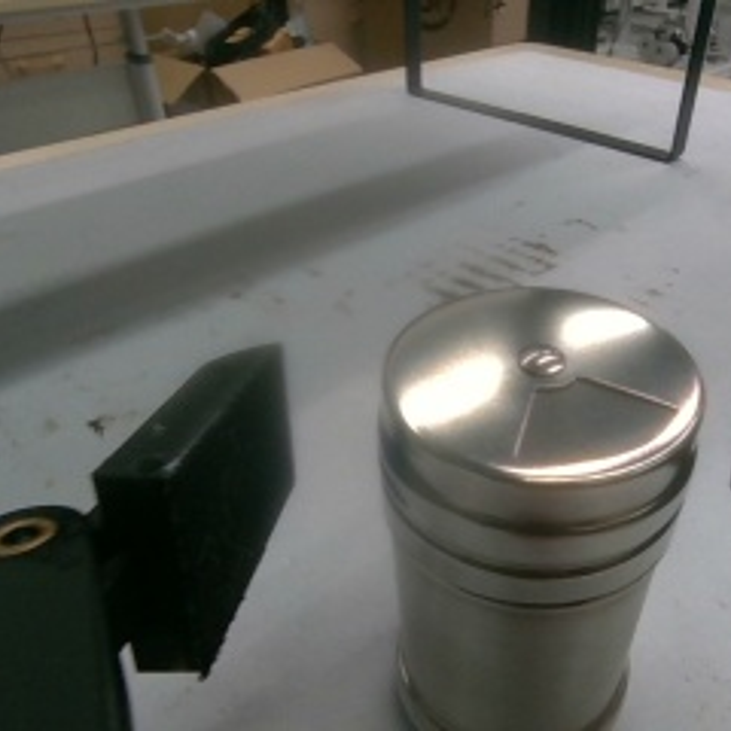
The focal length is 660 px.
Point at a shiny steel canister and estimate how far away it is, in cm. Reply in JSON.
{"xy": [543, 394], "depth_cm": 8.1}
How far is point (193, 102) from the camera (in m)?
2.04
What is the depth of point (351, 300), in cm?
24.7
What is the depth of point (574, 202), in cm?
32.5
